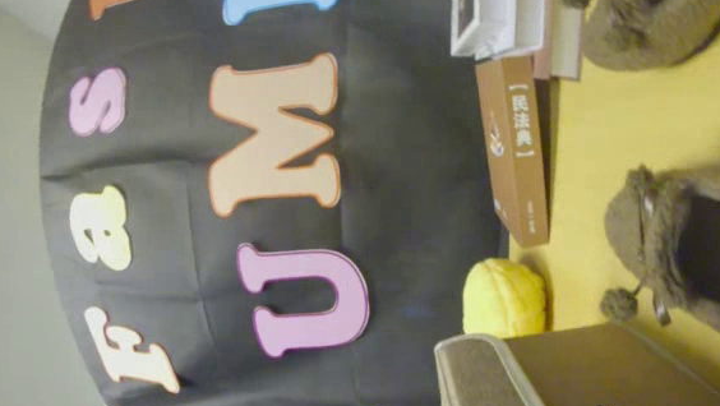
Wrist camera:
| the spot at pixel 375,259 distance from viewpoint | 94.9 cm |
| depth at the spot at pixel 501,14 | 43.8 cm |
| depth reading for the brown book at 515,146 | 49.2 cm |
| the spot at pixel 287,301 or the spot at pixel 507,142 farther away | the spot at pixel 287,301 |
